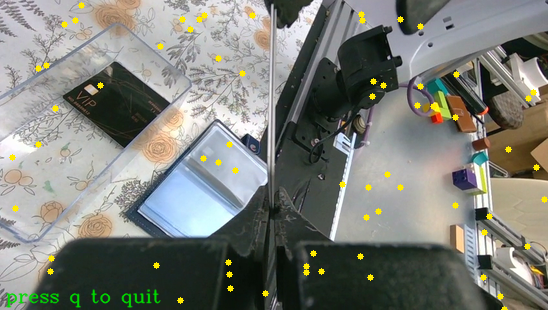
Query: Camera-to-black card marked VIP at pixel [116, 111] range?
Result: 30.2 centimeters
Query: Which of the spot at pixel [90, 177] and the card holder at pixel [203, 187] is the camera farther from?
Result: the card holder at pixel [203, 187]
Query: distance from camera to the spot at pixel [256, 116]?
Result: 40.6 centimeters
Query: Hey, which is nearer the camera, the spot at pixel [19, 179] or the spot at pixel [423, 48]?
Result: the spot at pixel [19, 179]
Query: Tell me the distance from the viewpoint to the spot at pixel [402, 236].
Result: 48.2 centimeters
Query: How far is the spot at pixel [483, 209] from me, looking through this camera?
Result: 63.1 centimeters
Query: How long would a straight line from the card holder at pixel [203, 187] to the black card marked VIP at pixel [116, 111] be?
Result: 12.7 centimeters
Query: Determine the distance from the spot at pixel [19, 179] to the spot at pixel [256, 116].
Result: 26.9 centimeters
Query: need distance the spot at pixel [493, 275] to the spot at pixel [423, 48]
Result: 52.8 centimeters
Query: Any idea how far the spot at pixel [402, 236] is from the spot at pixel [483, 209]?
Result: 29.6 centimeters
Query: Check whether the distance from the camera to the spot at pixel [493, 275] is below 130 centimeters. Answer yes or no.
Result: yes
